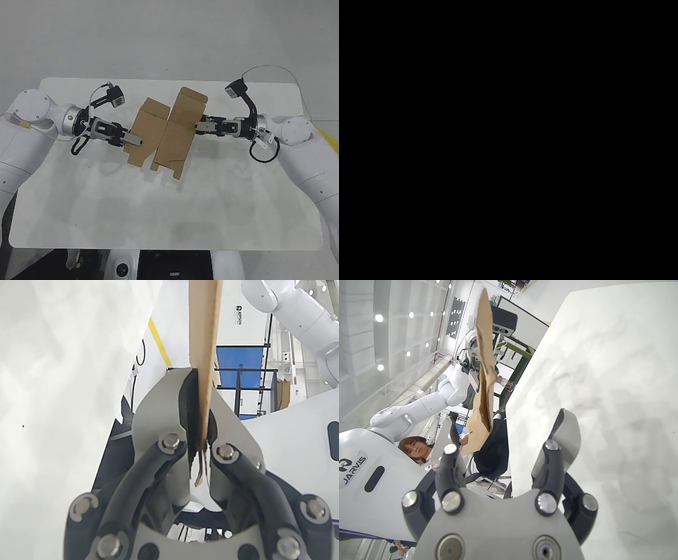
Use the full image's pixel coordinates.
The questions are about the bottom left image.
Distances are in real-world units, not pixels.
### how far the spot at (175, 360) from the spot at (75, 315)
No need to be exact. Reply in plain English.
It's about 2326 mm.

### Let me know whether the spot at (126, 370) is farther from the camera than 600 mm.
No.

### Which is nearer to us in this shot, the spot at (252, 399) or the spot at (75, 315)? Reply in plain English.
The spot at (75, 315) is closer.

### Given the spot at (175, 360) and the spot at (225, 495), return the one closer to the camera. Reply in plain English.
Should be the spot at (225, 495).

### depth of the spot at (252, 460)
No need to be exact. Reply in plain English.
Estimated at 86 mm.

### For the log: distance between the spot at (3, 394) and the spot at (126, 370)? No need to be exact. Reply in plain English.
I get 269 mm.

### Estimate the distance from the camera to the spot at (3, 394). No need to be exact. Reply in plain English.
Somewhere near 253 mm.

### distance the spot at (252, 399) and the spot at (252, 460)
No need to be exact. Reply in plain English.
That's roughly 3985 mm.

